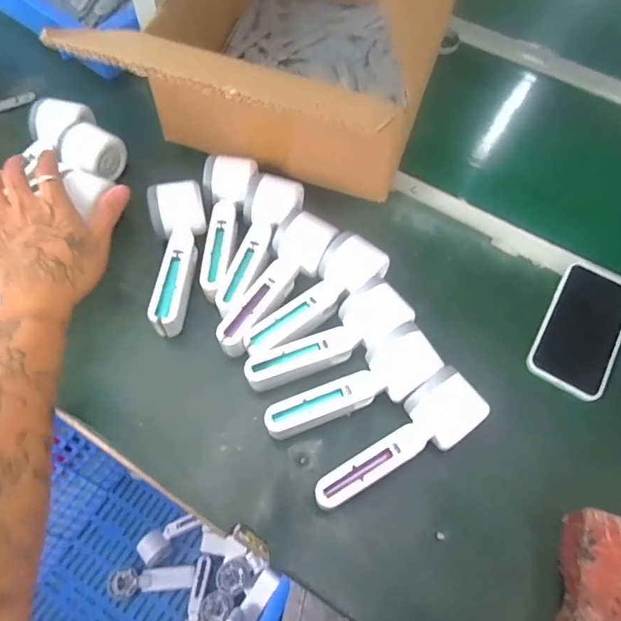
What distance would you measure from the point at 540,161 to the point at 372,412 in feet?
2.18

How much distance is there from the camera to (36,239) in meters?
0.41

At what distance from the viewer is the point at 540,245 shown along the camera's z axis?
567 mm

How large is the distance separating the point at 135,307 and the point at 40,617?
33.58 inches

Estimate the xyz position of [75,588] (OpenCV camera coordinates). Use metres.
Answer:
(-0.483, 0.571, 1.016)

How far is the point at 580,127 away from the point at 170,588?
3.735ft

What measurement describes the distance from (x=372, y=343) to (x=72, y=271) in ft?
0.89

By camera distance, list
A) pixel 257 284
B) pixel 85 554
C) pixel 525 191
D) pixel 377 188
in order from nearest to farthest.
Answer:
pixel 257 284 → pixel 377 188 → pixel 525 191 → pixel 85 554

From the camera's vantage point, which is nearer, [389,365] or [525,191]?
[389,365]

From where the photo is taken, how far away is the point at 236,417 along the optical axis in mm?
462

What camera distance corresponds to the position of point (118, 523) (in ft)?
3.56

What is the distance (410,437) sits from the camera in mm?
419

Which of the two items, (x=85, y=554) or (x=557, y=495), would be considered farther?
(x=85, y=554)

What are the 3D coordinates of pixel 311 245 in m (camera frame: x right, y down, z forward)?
(0.001, -0.066, 0.506)

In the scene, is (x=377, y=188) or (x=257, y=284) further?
(x=377, y=188)

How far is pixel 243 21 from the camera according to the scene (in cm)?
67.5

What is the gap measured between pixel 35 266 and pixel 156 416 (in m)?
0.17

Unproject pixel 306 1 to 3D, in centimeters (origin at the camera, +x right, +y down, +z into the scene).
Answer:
(-0.6, -44.3, 70.1)

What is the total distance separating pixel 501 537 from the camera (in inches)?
16.85

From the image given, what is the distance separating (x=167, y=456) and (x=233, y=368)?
100 mm

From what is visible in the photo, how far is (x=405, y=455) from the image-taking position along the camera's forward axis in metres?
0.41

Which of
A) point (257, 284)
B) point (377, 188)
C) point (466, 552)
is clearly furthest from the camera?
point (377, 188)

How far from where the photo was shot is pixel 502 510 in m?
0.44
